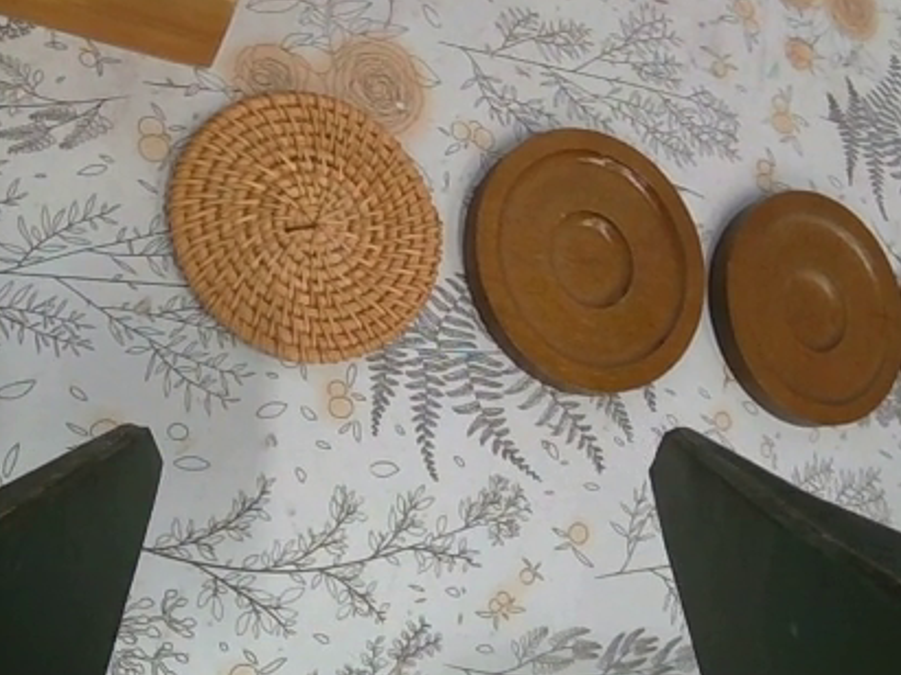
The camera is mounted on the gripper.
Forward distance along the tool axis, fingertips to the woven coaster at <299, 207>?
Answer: About 14.7 cm
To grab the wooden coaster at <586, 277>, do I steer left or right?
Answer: Right
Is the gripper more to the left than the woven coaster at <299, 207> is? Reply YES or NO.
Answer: NO
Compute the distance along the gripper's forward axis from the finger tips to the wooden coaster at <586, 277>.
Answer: About 15.9 cm
